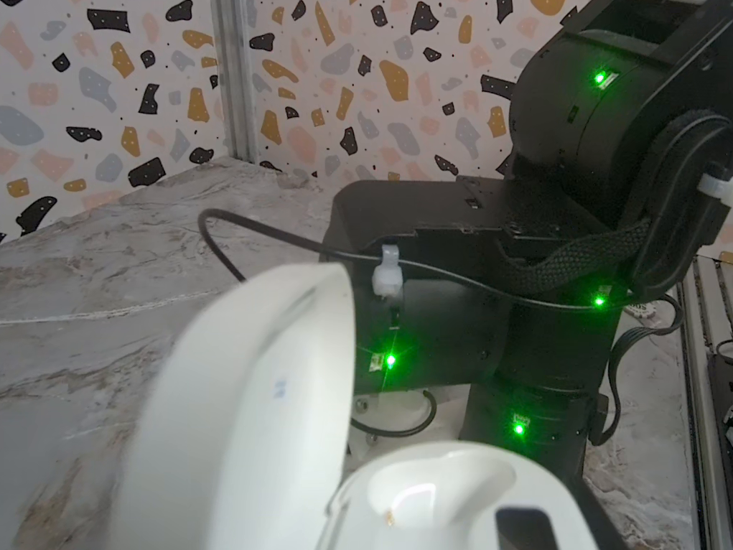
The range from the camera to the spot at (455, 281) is 15.2 cm.
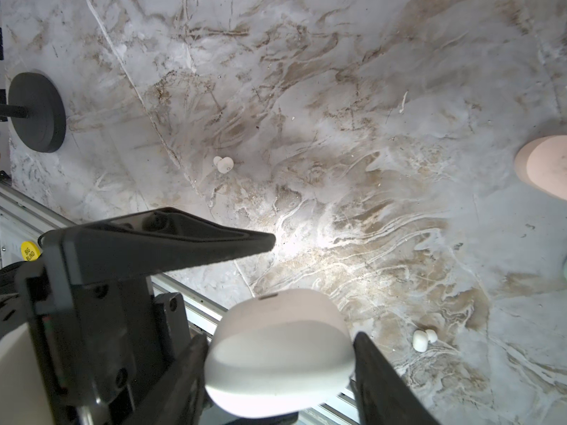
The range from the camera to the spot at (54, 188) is 42.0 cm.
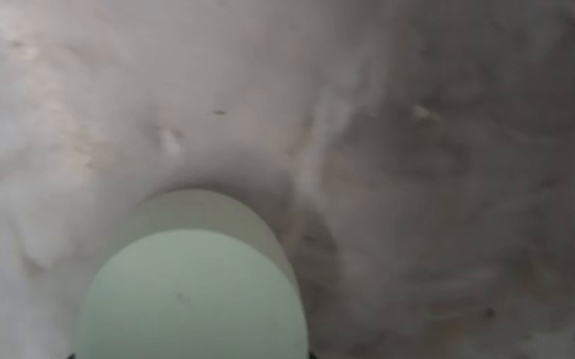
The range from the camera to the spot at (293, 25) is 8.9 cm.
